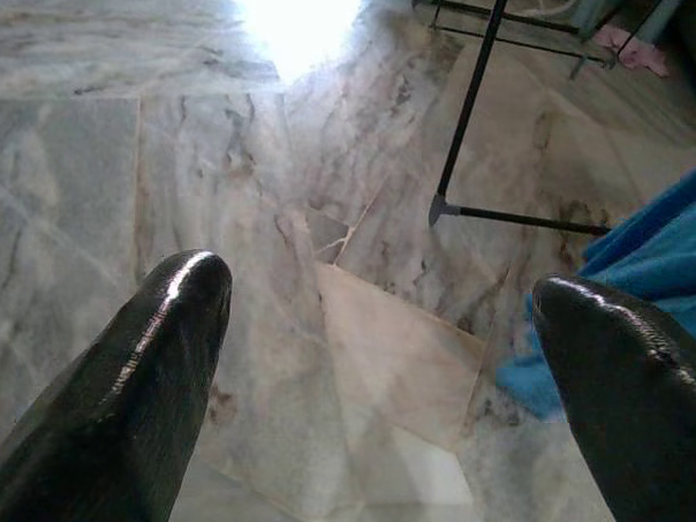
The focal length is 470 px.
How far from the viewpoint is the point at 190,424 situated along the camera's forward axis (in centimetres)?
8.2

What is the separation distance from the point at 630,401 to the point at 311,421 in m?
0.690

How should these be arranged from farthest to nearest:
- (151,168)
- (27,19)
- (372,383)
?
(27,19) > (151,168) > (372,383)

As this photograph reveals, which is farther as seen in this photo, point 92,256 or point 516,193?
point 516,193

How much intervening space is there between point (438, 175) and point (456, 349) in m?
0.409

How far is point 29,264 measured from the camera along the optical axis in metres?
0.765

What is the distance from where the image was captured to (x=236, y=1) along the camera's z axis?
1.246 meters

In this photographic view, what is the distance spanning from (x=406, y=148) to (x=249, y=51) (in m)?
0.463

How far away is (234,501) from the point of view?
2.109 feet

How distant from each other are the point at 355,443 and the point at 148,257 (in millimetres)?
465

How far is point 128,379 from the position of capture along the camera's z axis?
0.198 feet

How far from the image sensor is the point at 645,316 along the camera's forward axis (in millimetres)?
76

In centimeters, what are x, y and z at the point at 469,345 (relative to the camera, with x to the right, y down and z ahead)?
(21.8, 15.1, 83.9)

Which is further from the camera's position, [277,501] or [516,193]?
[516,193]

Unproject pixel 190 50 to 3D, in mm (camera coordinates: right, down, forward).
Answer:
(-375, -503, 1108)

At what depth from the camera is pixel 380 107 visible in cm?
112.8

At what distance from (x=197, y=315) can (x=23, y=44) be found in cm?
125.2

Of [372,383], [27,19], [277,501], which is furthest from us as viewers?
[27,19]

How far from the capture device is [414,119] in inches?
44.42

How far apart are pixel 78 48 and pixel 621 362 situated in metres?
1.261

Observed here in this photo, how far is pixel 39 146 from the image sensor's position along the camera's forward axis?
34.95 inches

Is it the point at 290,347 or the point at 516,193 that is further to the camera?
the point at 516,193

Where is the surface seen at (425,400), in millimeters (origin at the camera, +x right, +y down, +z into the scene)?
(128, 230, 770)
